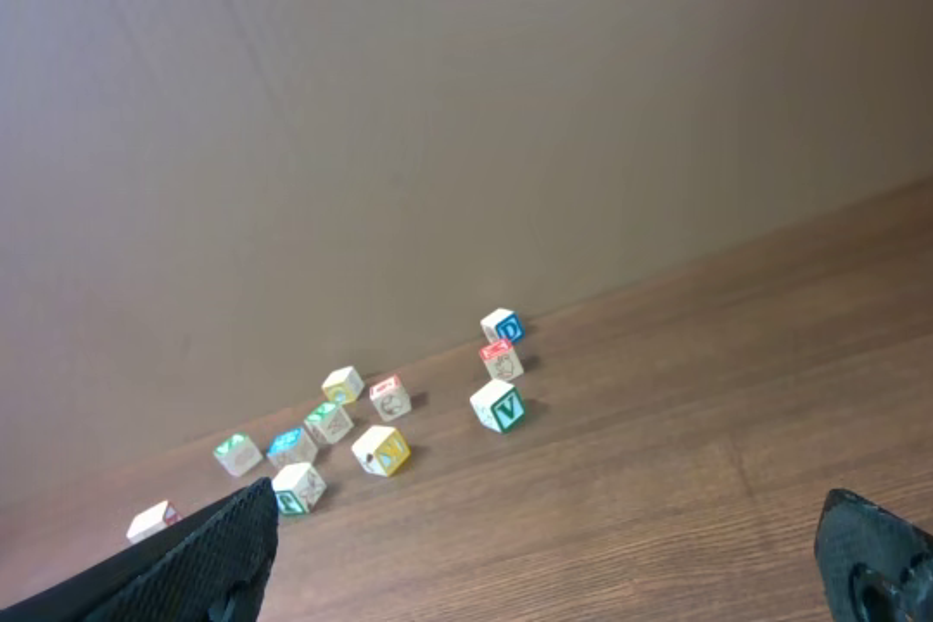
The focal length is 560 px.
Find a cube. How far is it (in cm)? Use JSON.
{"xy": [382, 450], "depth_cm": 46.1}
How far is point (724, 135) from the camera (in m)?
0.552
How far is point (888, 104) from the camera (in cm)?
54.0
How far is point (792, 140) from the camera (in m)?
0.554
